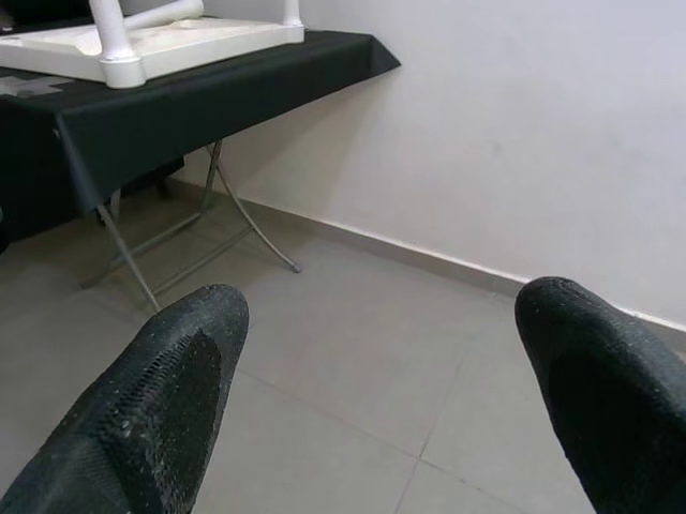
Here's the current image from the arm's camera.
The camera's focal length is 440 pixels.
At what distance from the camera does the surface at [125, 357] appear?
2.7 in.
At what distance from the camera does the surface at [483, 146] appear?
42.5 in.
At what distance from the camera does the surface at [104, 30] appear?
21.8 in.
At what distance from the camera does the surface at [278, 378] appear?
39.8 in.
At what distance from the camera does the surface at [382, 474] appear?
33.1 in.
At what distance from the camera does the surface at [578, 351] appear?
3.0 in.
